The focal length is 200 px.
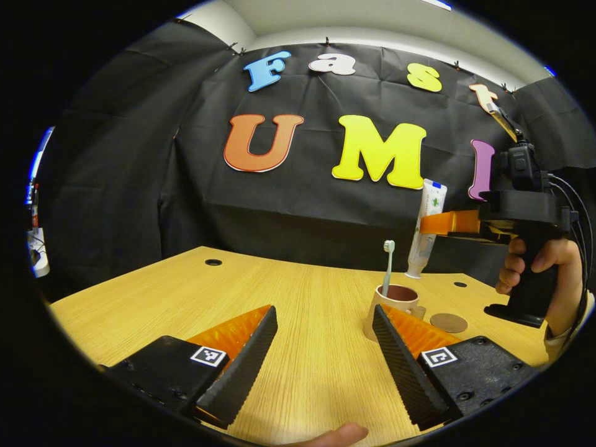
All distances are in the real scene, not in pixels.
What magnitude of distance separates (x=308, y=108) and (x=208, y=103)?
0.464 metres

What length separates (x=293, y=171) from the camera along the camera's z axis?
0.670m

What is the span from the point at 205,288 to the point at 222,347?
352 millimetres

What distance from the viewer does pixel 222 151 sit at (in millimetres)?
697

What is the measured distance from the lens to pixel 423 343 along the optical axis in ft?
0.240

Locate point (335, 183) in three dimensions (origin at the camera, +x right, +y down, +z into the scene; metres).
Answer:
(0.125, -0.156, 0.654)

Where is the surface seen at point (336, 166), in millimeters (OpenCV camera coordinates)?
(129, -224, 651)

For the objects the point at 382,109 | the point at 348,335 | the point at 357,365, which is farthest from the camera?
the point at 382,109

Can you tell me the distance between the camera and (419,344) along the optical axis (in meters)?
0.073

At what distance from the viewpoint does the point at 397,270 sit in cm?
64.1

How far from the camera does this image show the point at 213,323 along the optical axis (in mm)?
265

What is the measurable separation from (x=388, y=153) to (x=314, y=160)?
271mm

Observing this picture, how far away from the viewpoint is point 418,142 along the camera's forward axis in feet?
1.976

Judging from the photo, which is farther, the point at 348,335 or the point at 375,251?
the point at 375,251

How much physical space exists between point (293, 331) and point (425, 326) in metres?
0.241

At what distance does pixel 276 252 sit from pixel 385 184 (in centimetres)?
47.4

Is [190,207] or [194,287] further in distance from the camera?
[190,207]

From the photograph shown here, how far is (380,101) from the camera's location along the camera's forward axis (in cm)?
61.5

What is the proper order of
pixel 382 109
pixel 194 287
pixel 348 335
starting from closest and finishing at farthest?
pixel 348 335
pixel 194 287
pixel 382 109

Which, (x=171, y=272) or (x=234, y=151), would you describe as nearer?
(x=171, y=272)

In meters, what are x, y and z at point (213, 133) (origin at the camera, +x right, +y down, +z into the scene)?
(-0.356, -0.408, 0.681)

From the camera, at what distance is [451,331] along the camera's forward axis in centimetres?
23.7

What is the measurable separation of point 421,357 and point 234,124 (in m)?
0.883
